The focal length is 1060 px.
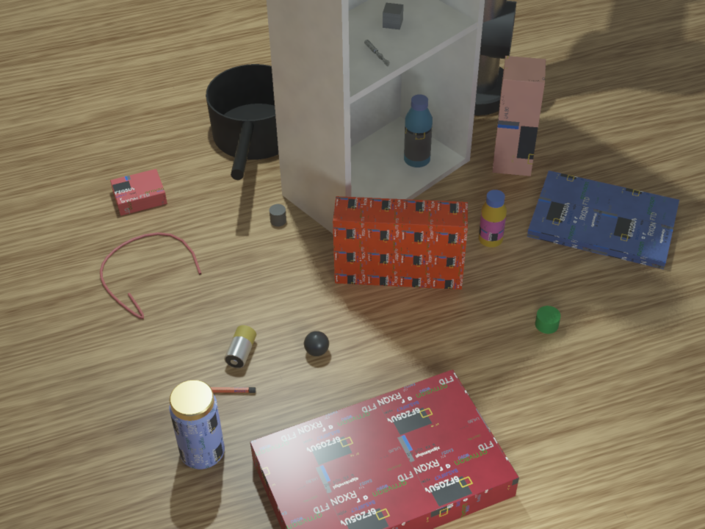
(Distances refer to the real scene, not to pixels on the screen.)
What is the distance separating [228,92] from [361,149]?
28.9 centimetres

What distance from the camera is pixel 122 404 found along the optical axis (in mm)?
1604

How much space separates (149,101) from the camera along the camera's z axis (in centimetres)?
210.2

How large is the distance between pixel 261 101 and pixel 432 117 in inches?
13.77

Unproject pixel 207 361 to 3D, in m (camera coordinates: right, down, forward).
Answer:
(-0.226, 0.151, 1.658)

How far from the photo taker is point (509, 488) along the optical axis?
4.807 feet

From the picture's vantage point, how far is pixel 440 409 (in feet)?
5.019

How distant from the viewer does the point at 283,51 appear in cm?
165.5

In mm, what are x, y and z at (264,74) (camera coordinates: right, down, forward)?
(-168, -364, 2035)

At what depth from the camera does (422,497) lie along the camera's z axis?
1.433 meters

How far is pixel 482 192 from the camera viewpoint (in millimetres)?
1912

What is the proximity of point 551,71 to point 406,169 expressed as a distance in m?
0.432

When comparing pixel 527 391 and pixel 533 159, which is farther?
pixel 533 159

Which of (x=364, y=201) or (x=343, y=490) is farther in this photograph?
(x=364, y=201)

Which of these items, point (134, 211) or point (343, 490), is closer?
point (343, 490)

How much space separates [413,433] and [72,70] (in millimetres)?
1134

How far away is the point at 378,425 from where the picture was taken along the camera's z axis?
1.512 m
